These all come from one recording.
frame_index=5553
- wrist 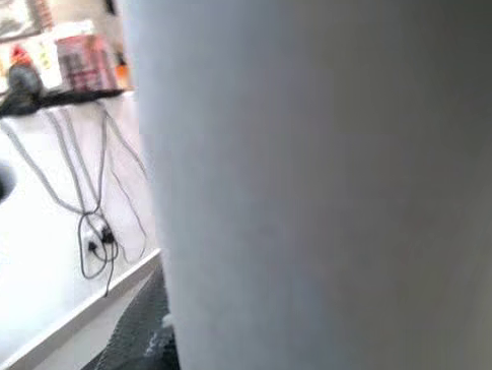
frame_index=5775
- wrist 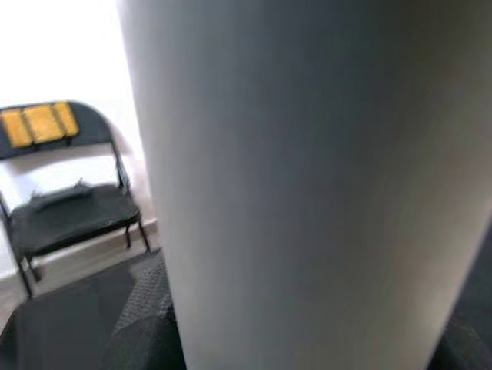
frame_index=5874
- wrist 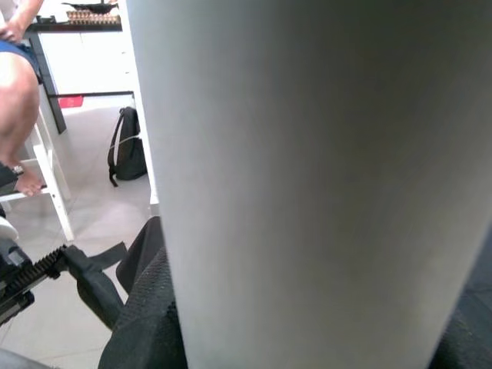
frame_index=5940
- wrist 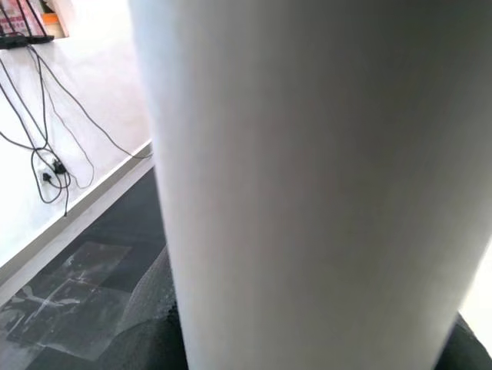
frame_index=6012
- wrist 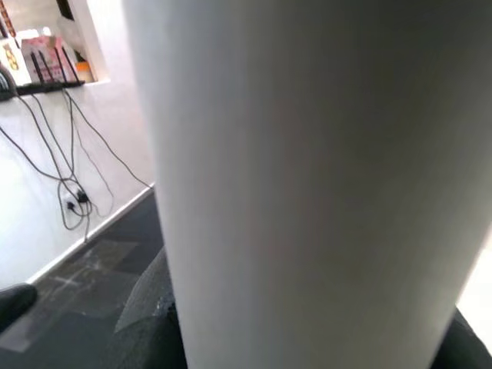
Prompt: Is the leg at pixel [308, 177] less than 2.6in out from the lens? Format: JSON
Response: {"result": true}

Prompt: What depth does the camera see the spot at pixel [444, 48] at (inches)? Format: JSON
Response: {"result_in": 1.5}

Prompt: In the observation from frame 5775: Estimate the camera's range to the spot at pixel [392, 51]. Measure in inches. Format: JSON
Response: {"result_in": 1.5}

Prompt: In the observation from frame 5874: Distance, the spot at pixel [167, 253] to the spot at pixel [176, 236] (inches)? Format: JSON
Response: {"result_in": 0.3}

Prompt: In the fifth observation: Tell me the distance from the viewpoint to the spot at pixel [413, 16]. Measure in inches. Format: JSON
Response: {"result_in": 1.5}

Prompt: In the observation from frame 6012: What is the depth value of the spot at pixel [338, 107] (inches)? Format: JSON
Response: {"result_in": 1.6}

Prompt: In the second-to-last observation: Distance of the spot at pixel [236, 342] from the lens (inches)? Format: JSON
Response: {"result_in": 2.4}

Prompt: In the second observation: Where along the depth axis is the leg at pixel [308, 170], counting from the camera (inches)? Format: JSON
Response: {"result_in": 1.7}

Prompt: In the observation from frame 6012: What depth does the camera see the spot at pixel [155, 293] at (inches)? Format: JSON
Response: {"result_in": 2.6}

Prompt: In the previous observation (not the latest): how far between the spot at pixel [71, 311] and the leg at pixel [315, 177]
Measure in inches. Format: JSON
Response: {"result_in": 12.4}

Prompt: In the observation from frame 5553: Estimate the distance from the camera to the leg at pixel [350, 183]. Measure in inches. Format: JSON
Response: {"result_in": 1.7}

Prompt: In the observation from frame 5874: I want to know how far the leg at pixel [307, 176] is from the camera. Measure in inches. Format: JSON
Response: {"result_in": 1.8}

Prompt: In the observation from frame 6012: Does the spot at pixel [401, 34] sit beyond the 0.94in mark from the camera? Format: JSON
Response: {"result": true}

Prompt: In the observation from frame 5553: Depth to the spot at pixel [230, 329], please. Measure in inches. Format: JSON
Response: {"result_in": 2.2}

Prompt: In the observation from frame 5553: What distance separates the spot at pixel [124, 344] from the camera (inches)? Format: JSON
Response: {"result_in": 2.6}

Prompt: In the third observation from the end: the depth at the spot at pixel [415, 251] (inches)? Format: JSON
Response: {"result_in": 2.1}

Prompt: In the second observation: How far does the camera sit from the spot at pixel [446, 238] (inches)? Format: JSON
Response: {"result_in": 2.0}

